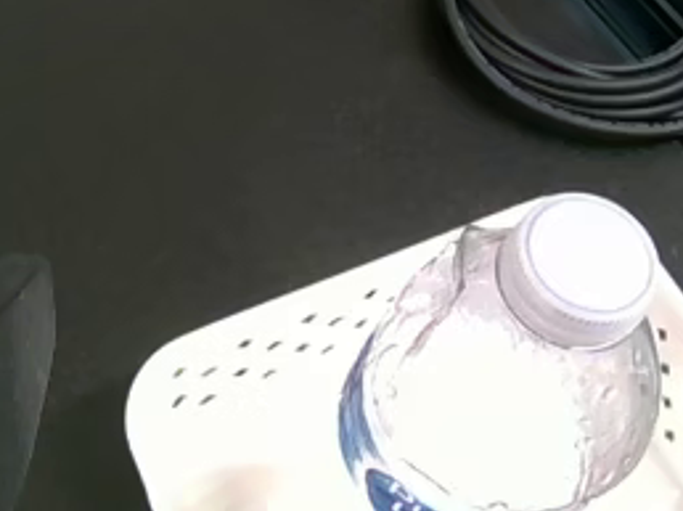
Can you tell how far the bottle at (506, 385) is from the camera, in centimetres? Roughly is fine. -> About 21 centimetres
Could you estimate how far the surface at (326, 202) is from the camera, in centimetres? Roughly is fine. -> About 43 centimetres
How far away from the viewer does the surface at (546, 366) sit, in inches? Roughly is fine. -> About 8 inches
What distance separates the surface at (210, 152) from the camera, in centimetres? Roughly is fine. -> About 43 centimetres
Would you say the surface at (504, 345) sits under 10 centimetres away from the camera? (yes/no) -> No
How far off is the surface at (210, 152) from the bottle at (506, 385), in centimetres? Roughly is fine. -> About 24 centimetres
